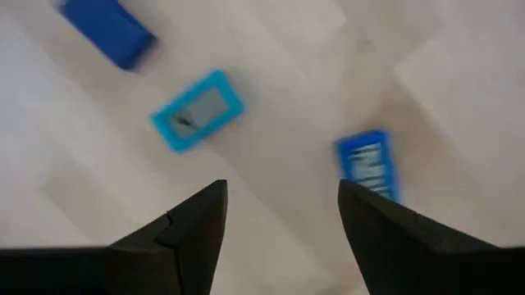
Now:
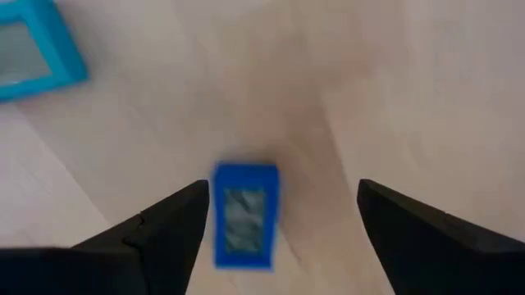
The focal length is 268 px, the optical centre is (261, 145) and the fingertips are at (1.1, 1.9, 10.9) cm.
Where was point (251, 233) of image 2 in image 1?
[376, 182]
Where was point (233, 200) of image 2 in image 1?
[354, 160]
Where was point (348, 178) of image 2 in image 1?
[440, 123]
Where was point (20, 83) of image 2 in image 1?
[209, 123]
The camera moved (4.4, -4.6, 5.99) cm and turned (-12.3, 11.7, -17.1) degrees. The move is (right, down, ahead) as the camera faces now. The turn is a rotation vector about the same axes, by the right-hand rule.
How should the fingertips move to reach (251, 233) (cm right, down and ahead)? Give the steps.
In image 1: (376, 182)
Lens distortion: small
With the camera's turn undone = (376, 182) rotated by (12.3, -11.7, 17.1) degrees = (309, 146)
Shift in y = 146 - 233 = -87 px
Pixels from centre = 146 - 145 = 1 px
Depth = (focal length * move down - pixels from centre * move ahead) / shift = (268 * (-4.6) - 1 * 5.99) / (-87) = (-1232.8 - 5.99) / (-87) = -1238.79 / (-87) = 14.2 cm
Right of the camera = (x - centre x) * depth / focal length = (251 - 261) * 14.2 / 268 = -0.5 cm
Down from the camera = (y - centre y) * depth / focal length = (233 - 145) * 14.2 / 268 = 4.7 cm
Offset = (right, down, depth) - fingertips = (-0.5, 4.7, 14.2) - (1.1, 1.9, 10.9) = (-1.6, 2.8, 3.3) cm
Between the fingers? no
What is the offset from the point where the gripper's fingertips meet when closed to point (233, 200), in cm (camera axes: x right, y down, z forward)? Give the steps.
In image 1: (354, 160)
Lens distortion: small
With the camera's turn undone = (354, 160) rotated by (12.3, -11.7, 17.1) degrees = (297, 121)
Shift in y = 121 - 200 = -79 px
Pixels from centre = 121 - 145 = -24 px
Depth = (focal length * move down - pixels from centre * move ahead) / shift = (268 * (-4.6) - (-24) * 5.99) / (-79) = (-1232.8 - (-143.76)) / (-79) = -1089.04 / (-79) = 13.8 cm
Right of the camera = (x - centre x) * depth / focal length = (233 - 261) * 13.8 / 268 = -1.4 cm
Down from the camera = (y - centre y) * depth / focal length = (200 - 145) * 13.8 / 268 = 2.8 cm
Offset = (right, down, depth) - fingertips = (-1.4, 2.8, 13.8) - (1.1, 1.9, 10.9) = (-2.5, 0.9, 2.9) cm
Between the fingers? no
